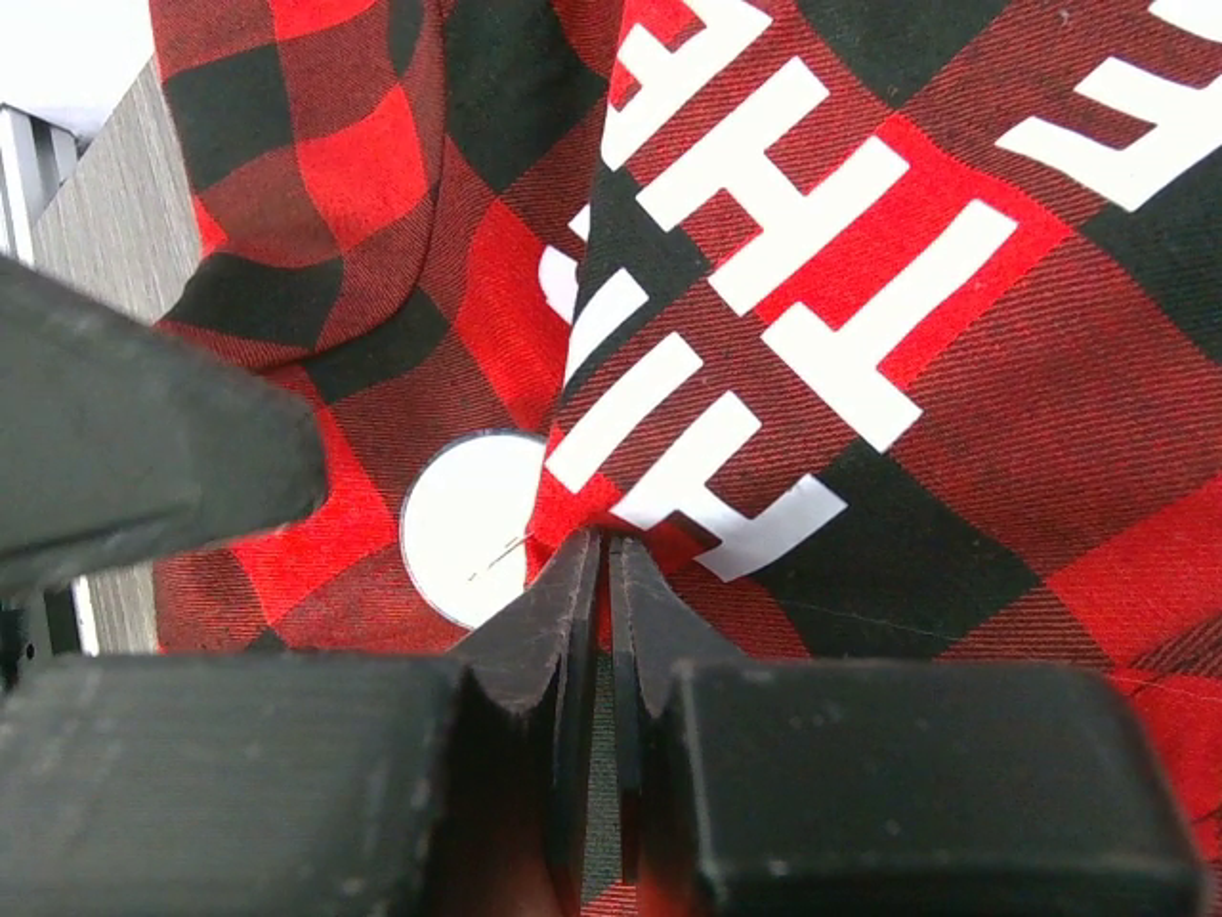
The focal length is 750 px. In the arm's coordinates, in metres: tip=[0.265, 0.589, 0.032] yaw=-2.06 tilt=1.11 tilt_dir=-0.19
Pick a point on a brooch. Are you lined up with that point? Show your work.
Brooch: pixel (474, 526)
Spot straight below the gripper: (599, 547)
Gap right in the image: about -0.027 m
Gap up in the image: about 0.005 m
Image right, in the arm's axes = (cos(yaw), sin(yaw)) = (cos(-2.06), sin(-2.06)) = (-0.470, -0.883)
Image up, in the arm's axes = (-sin(yaw), cos(yaw)) = (0.883, -0.470)
Move = gap right * image right + gap up * image up = -0.027 * (-0.470, -0.883) + 0.005 * (0.883, -0.470) = (0.017, 0.021) m
Target = tip + move = (0.265, 0.589) + (0.017, 0.021) = (0.282, 0.610) m
Distance to move = sqrt(0.017^2 + 0.021^2) = 0.027 m
Lined up (within 0.02 m)? 0.027 >= 0.02, so no
